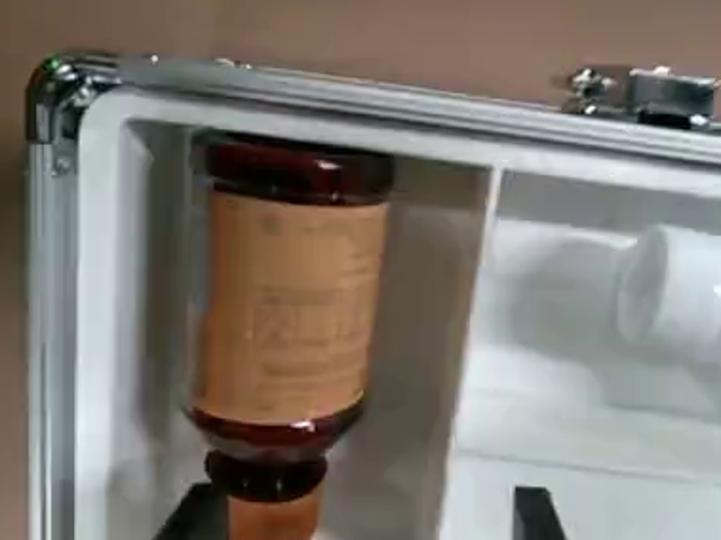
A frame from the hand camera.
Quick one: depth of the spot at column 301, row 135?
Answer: 150 millimetres
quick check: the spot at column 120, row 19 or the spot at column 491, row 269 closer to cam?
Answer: the spot at column 491, row 269
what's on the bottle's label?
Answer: blurry, faint printing
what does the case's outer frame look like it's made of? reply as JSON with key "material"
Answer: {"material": "metal"}
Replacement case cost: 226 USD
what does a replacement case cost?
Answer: A replacement case costs 226 USD.
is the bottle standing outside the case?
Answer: No, it's inside the case.
